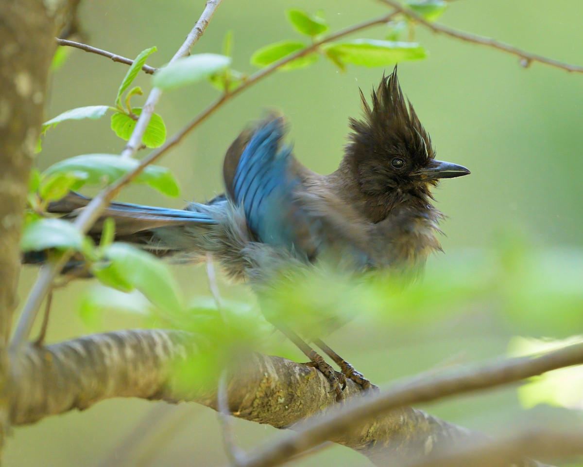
Prompt: Find the depth of the bird.
[A] 561 mm [B] 1059 mm
Response: A

Prompt: What's the span of the bird along its longest direction?
[A] 26 mm [B] 57 mm [C] 270 mm [D] 124 mm
Response: C

